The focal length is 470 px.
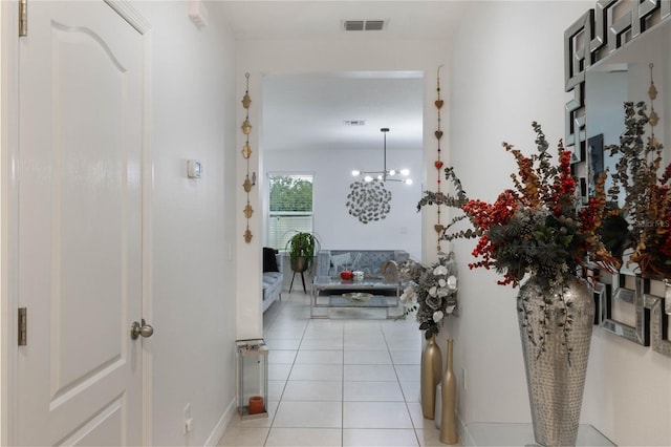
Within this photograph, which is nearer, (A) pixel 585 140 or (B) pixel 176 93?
(A) pixel 585 140

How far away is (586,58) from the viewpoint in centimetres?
143

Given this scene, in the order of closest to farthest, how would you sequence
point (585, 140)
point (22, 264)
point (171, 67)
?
point (22, 264) < point (585, 140) < point (171, 67)

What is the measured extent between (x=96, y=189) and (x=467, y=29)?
2.37 metres

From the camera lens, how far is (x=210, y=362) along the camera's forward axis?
2756 mm

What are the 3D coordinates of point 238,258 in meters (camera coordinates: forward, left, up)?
(3.38, 0.70, -0.25)

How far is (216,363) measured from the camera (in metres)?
2.89

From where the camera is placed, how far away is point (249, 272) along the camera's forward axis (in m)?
3.37

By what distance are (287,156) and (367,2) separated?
626cm

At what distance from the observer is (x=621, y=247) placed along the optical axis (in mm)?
1193

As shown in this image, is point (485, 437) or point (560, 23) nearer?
point (485, 437)

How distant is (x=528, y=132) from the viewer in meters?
1.96

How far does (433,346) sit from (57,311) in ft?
8.12

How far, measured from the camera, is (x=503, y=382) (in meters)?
2.20

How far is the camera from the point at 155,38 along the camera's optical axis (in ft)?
6.57

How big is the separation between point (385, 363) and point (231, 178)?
2.45 metres

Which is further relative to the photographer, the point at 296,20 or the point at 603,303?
the point at 296,20

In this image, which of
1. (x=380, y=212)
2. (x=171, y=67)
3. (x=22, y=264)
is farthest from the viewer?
(x=380, y=212)

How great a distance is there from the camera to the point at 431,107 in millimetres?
3365

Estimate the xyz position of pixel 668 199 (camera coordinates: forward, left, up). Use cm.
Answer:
(107, -76, 5)

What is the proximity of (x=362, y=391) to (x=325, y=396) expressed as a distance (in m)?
0.31

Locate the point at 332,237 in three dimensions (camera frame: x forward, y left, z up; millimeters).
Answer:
(8938, 50, -271)

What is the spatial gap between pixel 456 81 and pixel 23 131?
2649 mm
